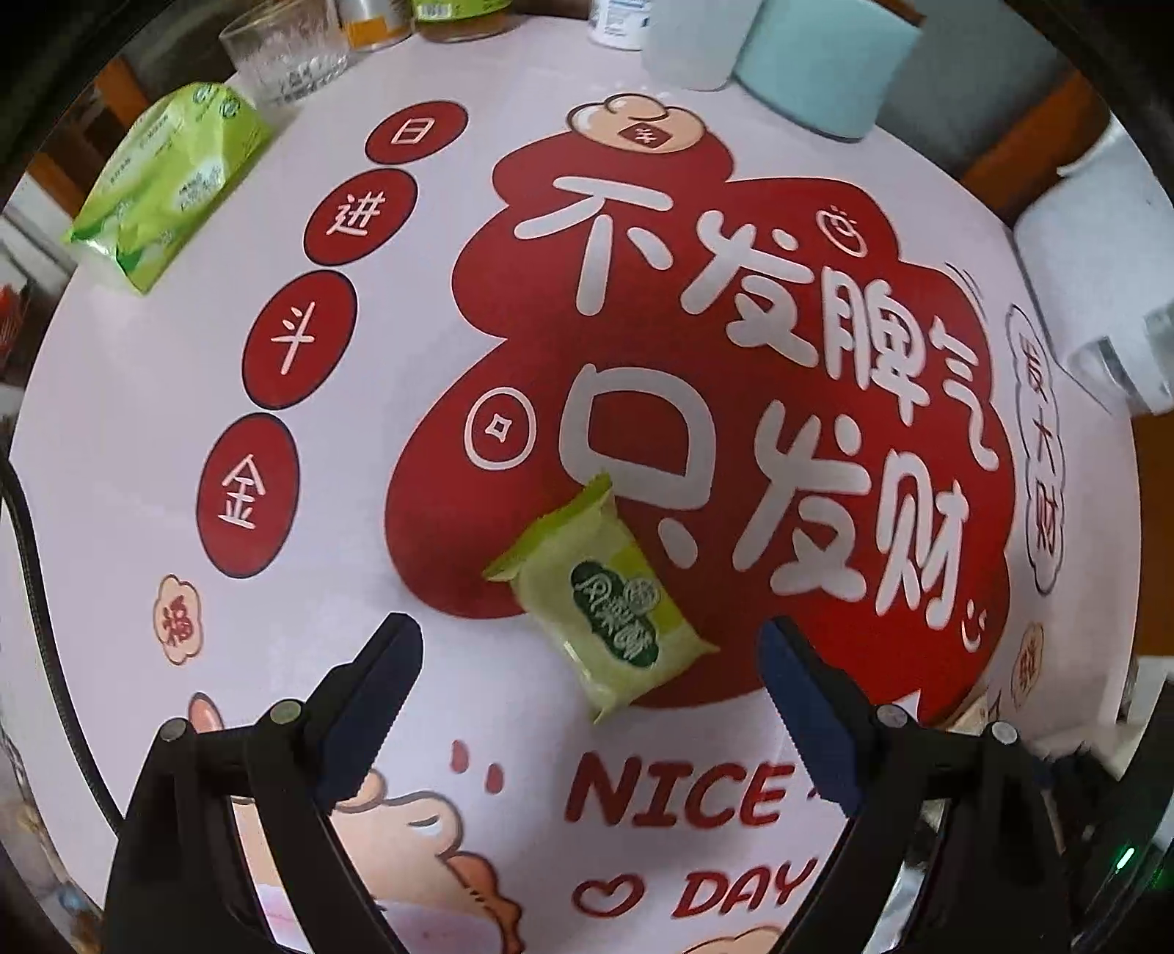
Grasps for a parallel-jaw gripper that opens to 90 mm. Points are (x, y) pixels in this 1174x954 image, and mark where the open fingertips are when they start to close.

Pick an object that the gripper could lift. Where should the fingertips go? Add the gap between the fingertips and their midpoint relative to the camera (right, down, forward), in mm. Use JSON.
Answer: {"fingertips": [[524, 660], [677, 554]], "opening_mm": 62, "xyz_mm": [6, 36, 145]}

